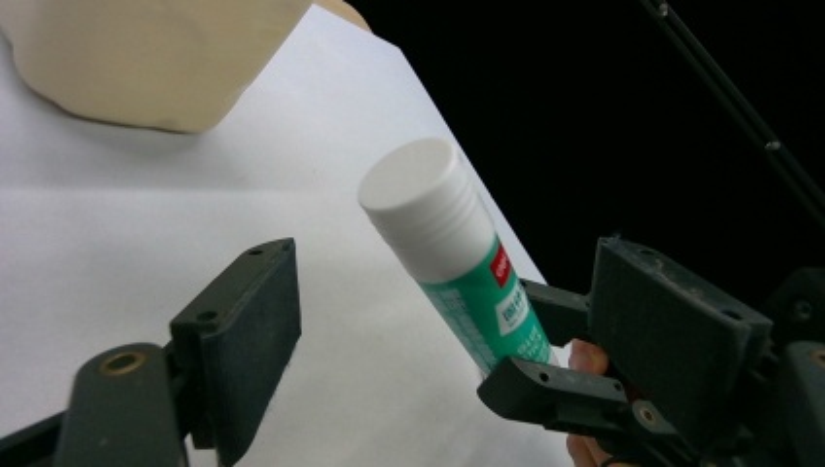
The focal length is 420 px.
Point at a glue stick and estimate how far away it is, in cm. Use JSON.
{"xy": [419, 199], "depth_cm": 9.0}
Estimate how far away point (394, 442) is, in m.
0.212
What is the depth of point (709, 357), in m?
0.068
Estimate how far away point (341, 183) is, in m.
0.303
